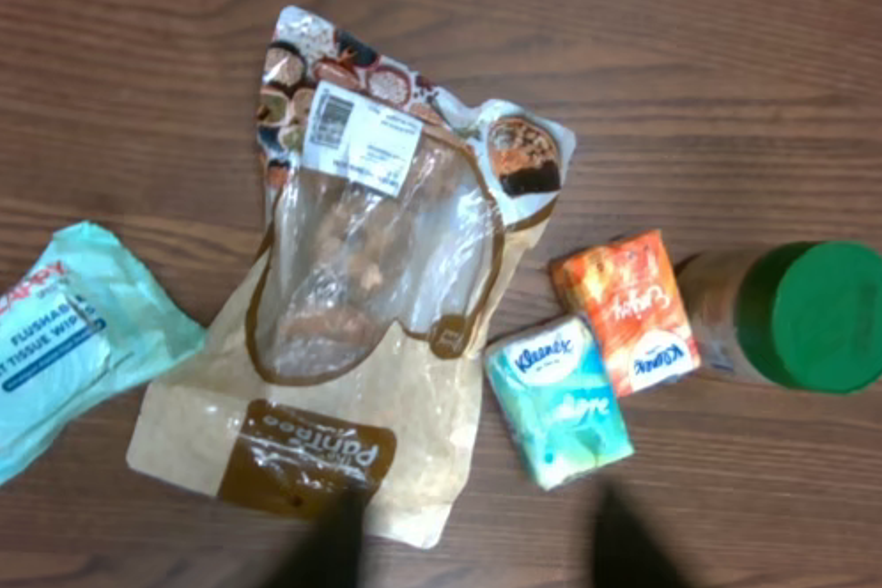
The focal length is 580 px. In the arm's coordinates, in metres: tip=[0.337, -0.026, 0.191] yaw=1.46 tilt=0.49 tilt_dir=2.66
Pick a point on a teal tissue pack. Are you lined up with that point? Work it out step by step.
Teal tissue pack: pixel (557, 402)
Going straight down, the gripper lands at: (379, 376)
Offset right in the image ≈ 0.085 m
Offset up in the image ≈ -0.014 m
Image right, in the arm's axes = (cos(yaw), sin(yaw)) = (cos(1.46), sin(1.46)) = (0.111, 0.994)
Image up, in the arm's axes = (-sin(yaw), cos(yaw)) = (-0.994, 0.111)
Move = offset right × image right + offset up × image up = 0.085 × (0.111, 0.994) + (-0.014) × (-0.994, 0.111) = (0.023, 0.083) m
Goal = tip + move = (0.337, -0.026) + (0.023, 0.083) = (0.360, 0.057) m
Length of the move = √(0.023² + 0.083²) = 0.086 m
Lined up (within 0.02 m)? 0.086 ≥ 0.02, so no
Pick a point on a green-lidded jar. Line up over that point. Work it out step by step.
Green-lidded jar: pixel (804, 317)
Going straight down, the gripper lands at: (379, 376)
Offset right in the image ≈ 0.172 m
Offset up in the image ≈ 0.029 m
Image right, in the arm's axes = (cos(yaw), sin(yaw)) = (cos(1.46), sin(1.46)) = (0.111, 0.994)
Image up, in the arm's axes = (-sin(yaw), cos(yaw)) = (-0.994, 0.111)
Move = offset right × image right + offset up × image up = 0.172 × (0.111, 0.994) + 0.029 × (-0.994, 0.111) = (-0.010, 0.174) m
Goal = tip + move = (0.337, -0.026) + (-0.010, 0.174) = (0.327, 0.148) m
Length of the move = √((-0.010)² + 0.174²) = 0.174 m
Lined up already (within 0.02 m)? 0.174 ≥ 0.02, so no
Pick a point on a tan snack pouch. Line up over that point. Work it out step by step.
Tan snack pouch: pixel (342, 323)
Going straight down, the gripper lands at: (379, 376)
Offset right in the image ≈ -0.018 m
Offset up in the image ≈ 0.024 m
Image right, in the arm's axes = (cos(yaw), sin(yaw)) = (cos(1.46), sin(1.46)) = (0.111, 0.994)
Image up, in the arm's axes = (-sin(yaw), cos(yaw)) = (-0.994, 0.111)
Move = offset right × image right + offset up × image up = -0.018 × (0.111, 0.994) + 0.024 × (-0.994, 0.111) = (-0.026, -0.015) m
Goal = tip + move = (0.337, -0.026) + (-0.026, -0.015) = (0.311, -0.041) m
Length of the move = √((-0.026)² + (-0.015)²) = 0.030 m
Lined up already (within 0.02 m)? 0.030 ≥ 0.02, so no
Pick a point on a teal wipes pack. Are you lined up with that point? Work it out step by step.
Teal wipes pack: pixel (15, 356)
Going straight down, the gripper lands at: (379, 376)
Offset right in the image ≈ -0.150 m
Offset up in the image ≈ 0.010 m
Image right, in the arm's axes = (cos(yaw), sin(yaw)) = (cos(1.46), sin(1.46)) = (0.111, 0.994)
Image up, in the arm's axes = (-sin(yaw), cos(yaw)) = (-0.994, 0.111)
Move = offset right × image right + offset up × image up = -0.150 × (0.111, 0.994) + 0.010 × (-0.994, 0.111) = (-0.027, -0.148) m
Goal = tip + move = (0.337, -0.026) + (-0.027, -0.148) = (0.310, -0.174) m
Length of the move = √((-0.027)² + (-0.148)²) = 0.150 m
Lined up (within 0.02 m)? 0.150 ≥ 0.02, so no
